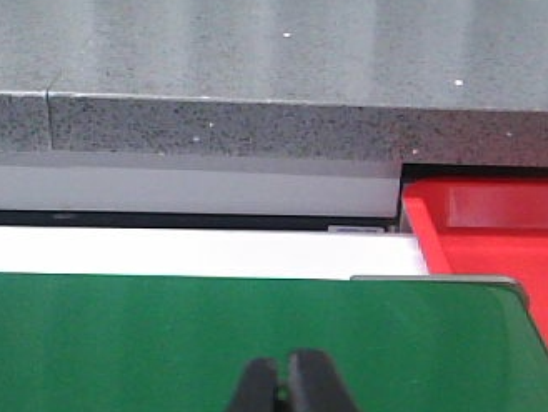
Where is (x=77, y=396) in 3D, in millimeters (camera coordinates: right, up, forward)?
(-68, -66, 287)

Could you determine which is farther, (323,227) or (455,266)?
(323,227)

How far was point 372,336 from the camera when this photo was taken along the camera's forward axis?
32.3cm

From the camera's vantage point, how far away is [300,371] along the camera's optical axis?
106 mm

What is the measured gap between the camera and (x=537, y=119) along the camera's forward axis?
500mm

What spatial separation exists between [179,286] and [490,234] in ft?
0.874

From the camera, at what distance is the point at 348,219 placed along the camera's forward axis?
555 mm

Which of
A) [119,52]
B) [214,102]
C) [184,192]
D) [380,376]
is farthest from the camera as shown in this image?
[119,52]

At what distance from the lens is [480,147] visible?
509mm

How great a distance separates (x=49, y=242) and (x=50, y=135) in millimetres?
70

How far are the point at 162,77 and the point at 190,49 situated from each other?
6.6 centimetres

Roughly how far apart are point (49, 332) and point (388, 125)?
0.862ft

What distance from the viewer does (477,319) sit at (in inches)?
13.23

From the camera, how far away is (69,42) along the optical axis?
59.4cm

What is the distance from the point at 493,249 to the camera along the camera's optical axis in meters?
0.529

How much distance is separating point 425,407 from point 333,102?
0.255 meters

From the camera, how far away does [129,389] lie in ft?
0.953

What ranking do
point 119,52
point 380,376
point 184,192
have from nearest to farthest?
1. point 380,376
2. point 184,192
3. point 119,52

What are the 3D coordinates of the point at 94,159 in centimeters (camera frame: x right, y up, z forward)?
(-11.5, 3.0, 52.4)

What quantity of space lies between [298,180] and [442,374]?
251mm

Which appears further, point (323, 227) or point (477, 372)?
point (323, 227)

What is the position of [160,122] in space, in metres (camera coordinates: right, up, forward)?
(-0.070, 0.051, 0.503)

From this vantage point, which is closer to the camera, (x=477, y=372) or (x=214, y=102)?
(x=477, y=372)
